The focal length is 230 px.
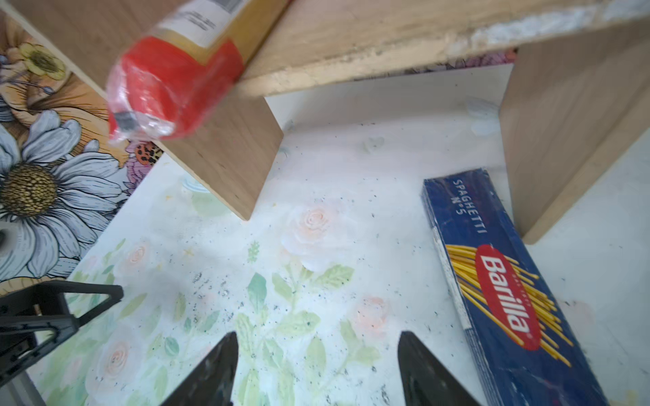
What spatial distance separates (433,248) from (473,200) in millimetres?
66

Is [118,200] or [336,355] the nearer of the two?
[336,355]

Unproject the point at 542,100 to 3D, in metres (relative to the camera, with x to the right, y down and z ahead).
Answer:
(0.201, -0.097, 0.204)

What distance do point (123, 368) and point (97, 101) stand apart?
58.1 cm

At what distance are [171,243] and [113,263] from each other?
0.15m

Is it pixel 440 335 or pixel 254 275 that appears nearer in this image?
pixel 440 335

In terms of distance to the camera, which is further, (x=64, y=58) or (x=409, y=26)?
(x=64, y=58)

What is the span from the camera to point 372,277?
0.28 metres

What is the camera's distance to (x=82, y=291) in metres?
0.27

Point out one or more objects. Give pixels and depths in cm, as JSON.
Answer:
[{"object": "dark blue Barilla pack", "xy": [510, 298], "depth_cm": 19.1}]

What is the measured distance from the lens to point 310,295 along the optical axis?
0.969ft

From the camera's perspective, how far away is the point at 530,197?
0.724 feet

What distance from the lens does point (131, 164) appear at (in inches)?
24.92

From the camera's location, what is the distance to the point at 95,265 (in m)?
0.49

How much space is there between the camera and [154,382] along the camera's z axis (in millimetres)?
312

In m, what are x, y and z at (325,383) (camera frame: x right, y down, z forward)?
(0.007, 0.168, 0.243)

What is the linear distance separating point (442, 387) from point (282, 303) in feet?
0.86

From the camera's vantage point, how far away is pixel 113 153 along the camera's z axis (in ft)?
1.96
